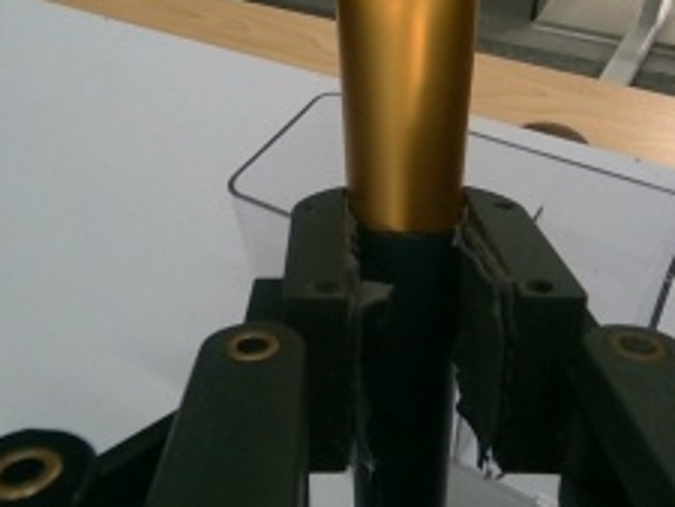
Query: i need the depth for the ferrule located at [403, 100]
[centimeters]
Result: 8.8 cm
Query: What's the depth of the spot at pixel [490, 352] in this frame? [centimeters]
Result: 8.3 cm
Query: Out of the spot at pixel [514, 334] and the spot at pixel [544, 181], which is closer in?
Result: the spot at pixel [514, 334]
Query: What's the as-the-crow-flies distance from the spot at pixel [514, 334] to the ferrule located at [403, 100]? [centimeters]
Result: 3.5 cm
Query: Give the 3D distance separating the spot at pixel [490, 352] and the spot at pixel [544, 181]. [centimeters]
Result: 13.9 cm
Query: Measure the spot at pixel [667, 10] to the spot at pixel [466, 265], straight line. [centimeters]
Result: 190.3 cm
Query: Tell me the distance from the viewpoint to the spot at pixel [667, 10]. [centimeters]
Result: 166.9 cm
